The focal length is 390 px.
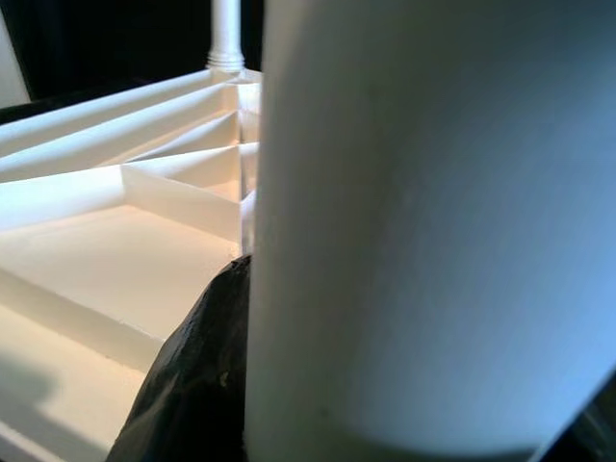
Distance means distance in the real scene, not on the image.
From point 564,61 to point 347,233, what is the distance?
3.0 centimetres

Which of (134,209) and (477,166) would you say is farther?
(134,209)

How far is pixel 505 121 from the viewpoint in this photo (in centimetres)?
4.4

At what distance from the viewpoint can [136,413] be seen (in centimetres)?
6.3

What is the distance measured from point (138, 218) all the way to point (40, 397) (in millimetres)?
149

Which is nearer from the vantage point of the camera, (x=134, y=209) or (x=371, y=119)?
(x=371, y=119)

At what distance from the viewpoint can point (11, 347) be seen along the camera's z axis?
0.175m

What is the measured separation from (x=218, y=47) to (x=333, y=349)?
0.571 m

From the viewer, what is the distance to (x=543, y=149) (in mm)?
44

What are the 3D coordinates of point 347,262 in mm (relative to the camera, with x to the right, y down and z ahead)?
(5, 5, 52)

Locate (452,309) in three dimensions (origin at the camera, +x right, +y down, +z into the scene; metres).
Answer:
(0.019, 0.011, 0.052)

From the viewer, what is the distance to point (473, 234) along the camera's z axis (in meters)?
0.048

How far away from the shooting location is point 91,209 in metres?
0.287

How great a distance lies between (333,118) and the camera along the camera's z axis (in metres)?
0.048

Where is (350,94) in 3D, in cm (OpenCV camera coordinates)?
(0.5, -1.5, 4.6)

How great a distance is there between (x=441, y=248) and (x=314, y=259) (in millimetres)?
17

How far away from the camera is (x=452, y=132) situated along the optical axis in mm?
45

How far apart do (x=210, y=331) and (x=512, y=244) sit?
0.165ft

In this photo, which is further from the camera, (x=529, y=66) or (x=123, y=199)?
(x=123, y=199)

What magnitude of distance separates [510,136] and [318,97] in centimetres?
2.3

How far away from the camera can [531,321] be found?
0.174ft
